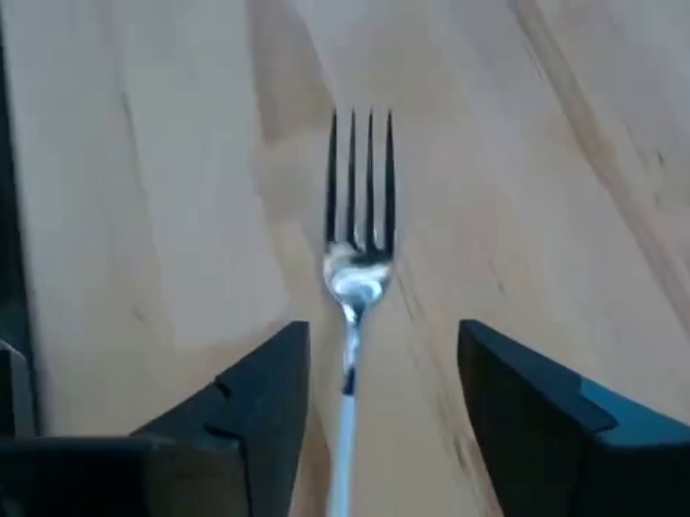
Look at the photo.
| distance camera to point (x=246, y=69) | 190 mm. |
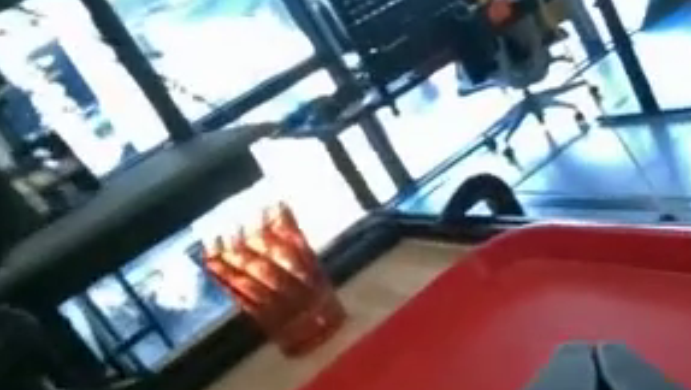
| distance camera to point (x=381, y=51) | 2536 mm. |
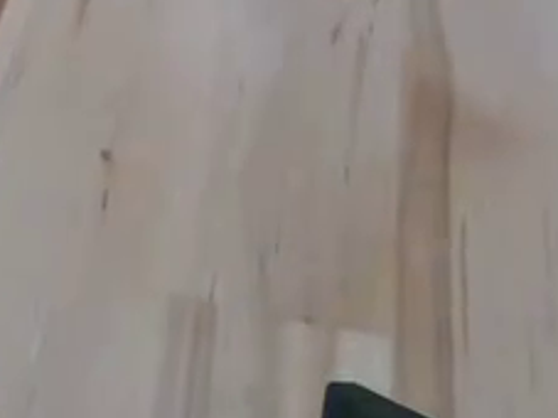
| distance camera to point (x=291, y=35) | 194 mm. |
